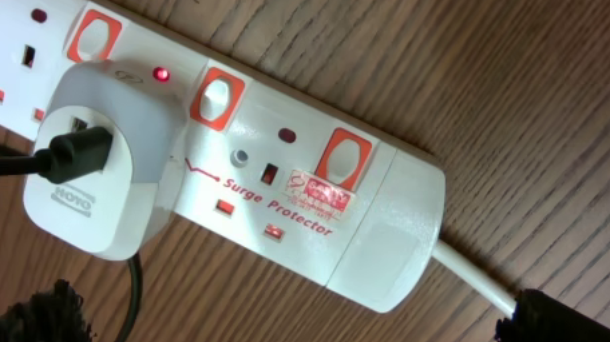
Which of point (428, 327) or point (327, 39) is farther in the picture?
point (428, 327)

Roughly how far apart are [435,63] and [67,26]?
5.83 inches

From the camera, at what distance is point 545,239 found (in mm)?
188

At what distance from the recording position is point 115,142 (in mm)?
139

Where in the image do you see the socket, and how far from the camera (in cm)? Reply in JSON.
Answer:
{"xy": [282, 167], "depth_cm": 16.9}

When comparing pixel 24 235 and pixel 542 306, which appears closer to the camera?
pixel 542 306

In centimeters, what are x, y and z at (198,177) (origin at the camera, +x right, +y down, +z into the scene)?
(-4.3, 0.2, 17.6)

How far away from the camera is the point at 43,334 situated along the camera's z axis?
80mm

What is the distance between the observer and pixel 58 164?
0.399 ft

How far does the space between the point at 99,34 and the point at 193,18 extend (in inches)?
1.51

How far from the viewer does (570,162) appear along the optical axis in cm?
17.7

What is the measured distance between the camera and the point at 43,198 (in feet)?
0.499

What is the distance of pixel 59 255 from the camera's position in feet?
0.766

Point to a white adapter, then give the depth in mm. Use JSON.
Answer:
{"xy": [100, 174], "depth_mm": 145}

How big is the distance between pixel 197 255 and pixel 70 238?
2.86 inches

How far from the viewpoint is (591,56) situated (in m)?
0.164

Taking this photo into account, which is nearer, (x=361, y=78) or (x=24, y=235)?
(x=361, y=78)

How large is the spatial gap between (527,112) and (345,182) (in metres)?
0.080

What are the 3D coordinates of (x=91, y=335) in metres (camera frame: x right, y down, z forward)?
(-0.120, 0.093, 0.247)
